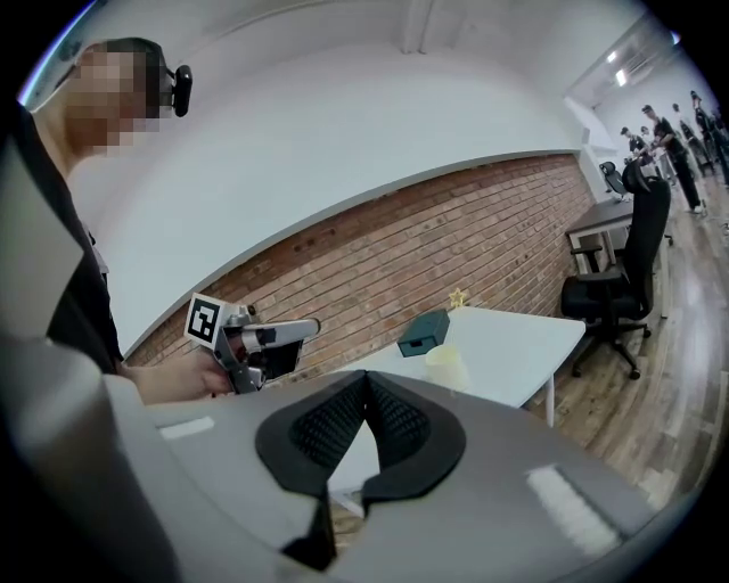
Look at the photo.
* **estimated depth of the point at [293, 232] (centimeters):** 75
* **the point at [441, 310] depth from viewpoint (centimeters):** 72
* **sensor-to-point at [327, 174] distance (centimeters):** 68
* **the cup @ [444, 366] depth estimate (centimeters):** 34
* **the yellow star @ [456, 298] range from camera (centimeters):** 40
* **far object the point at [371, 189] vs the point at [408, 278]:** point at [408, 278]
